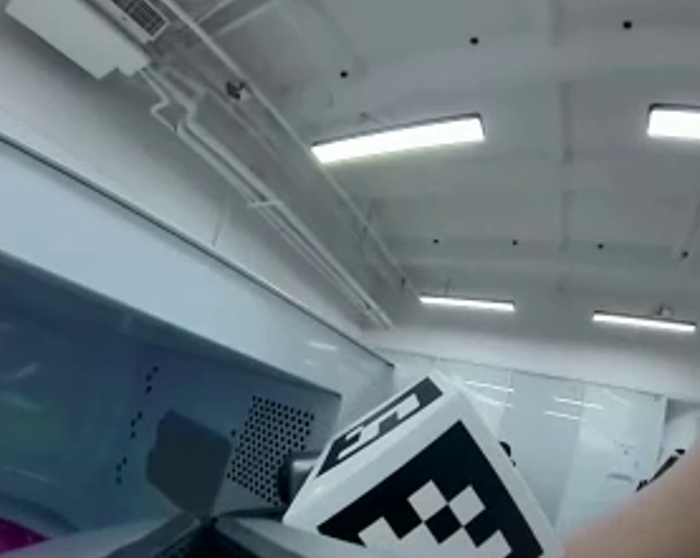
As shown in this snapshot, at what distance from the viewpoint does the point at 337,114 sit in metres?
3.64

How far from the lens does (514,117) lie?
10.860 feet

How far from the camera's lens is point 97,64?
7.060 ft

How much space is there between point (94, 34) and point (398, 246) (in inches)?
186.73

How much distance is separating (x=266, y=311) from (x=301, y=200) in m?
4.41

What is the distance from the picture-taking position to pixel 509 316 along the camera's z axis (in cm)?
593.8

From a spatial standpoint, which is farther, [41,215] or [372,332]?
[372,332]

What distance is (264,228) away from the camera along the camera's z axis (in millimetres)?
4281

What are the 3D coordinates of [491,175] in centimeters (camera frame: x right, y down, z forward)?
(146.1, -105.3, 408.4)

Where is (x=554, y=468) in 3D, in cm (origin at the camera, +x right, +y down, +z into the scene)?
(289.5, 237.1, 486.1)

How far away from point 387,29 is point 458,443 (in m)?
3.23

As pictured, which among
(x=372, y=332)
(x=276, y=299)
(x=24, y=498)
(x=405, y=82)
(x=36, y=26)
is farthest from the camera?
(x=372, y=332)

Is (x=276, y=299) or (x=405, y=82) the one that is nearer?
(x=276, y=299)

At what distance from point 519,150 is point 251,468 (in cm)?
403.1

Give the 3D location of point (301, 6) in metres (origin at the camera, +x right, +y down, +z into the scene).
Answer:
(-0.215, -1.991, 2.584)

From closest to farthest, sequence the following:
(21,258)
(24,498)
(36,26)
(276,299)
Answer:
(21,258) < (276,299) < (24,498) < (36,26)

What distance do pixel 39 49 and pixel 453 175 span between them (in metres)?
3.90

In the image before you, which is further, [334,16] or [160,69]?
[334,16]

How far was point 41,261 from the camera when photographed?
0.314 feet

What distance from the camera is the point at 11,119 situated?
71.91 inches

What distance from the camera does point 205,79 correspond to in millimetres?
2783

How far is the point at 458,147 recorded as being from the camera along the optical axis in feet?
12.48

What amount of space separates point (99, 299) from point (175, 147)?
358.2 centimetres
